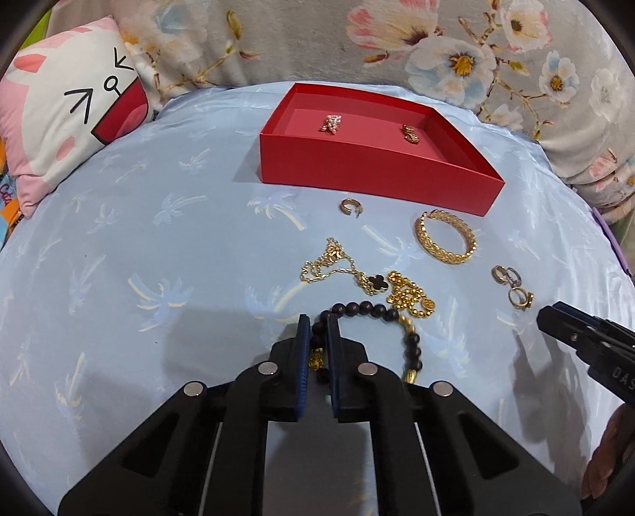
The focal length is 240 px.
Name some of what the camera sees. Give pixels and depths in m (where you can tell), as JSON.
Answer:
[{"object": "gold bead chain", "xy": [409, 293]}, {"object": "dark beaded bracelet", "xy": [371, 310]}, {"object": "blue palm-print sheet", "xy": [159, 246], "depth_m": 0.154}, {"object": "red tray", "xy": [369, 174], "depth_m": 0.200}]

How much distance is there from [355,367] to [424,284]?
0.323ft

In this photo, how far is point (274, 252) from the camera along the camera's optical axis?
16.3 centimetres

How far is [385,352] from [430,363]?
0.03 meters

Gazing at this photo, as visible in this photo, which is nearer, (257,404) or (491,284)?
(257,404)

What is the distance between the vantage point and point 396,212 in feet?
0.67

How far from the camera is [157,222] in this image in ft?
0.56

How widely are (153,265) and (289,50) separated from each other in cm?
47.0

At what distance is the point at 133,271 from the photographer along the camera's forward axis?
13.7cm

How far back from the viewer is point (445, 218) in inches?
8.11

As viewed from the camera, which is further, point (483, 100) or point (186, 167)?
point (483, 100)

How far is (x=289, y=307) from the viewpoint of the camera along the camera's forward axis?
137 millimetres

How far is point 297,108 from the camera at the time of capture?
356mm

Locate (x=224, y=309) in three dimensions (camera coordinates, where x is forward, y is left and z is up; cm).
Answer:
(13.1, 5.4, -3.0)

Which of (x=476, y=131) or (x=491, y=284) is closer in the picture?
(x=491, y=284)

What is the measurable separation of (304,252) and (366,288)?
0.05 m

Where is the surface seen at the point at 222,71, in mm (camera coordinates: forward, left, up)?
(374, 200, 391)

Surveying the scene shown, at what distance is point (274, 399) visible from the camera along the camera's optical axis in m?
0.07
